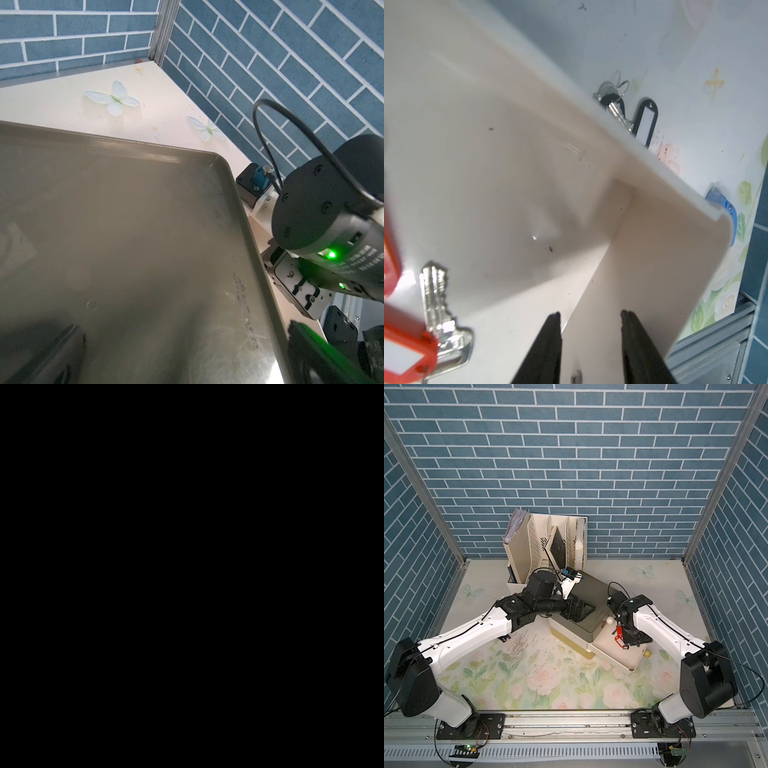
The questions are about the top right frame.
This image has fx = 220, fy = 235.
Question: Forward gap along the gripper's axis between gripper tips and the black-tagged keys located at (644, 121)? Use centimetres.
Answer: It's 13.8 centimetres.

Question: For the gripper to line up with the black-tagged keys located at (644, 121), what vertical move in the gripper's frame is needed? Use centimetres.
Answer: A correction of 6.0 centimetres up.

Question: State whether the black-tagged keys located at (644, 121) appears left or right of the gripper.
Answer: Right, I think.

